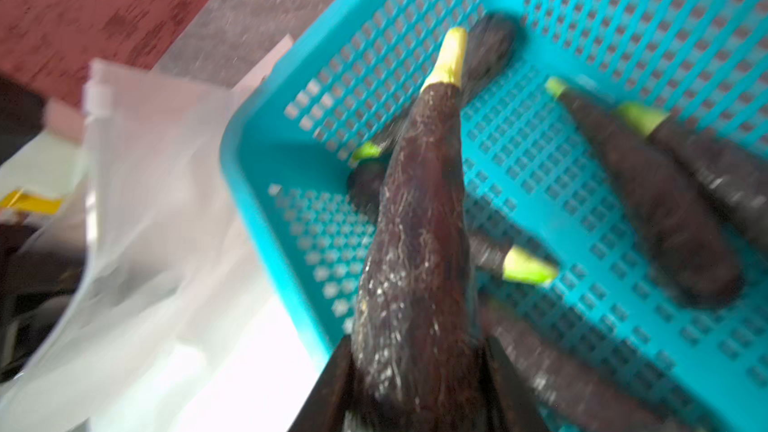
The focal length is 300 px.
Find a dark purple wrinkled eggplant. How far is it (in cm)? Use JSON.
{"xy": [567, 385], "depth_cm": 16.0}
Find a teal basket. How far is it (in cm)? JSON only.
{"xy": [702, 19], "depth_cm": 15.5}
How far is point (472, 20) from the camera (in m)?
0.25
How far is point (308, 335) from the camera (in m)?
0.14
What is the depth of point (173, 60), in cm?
44.4
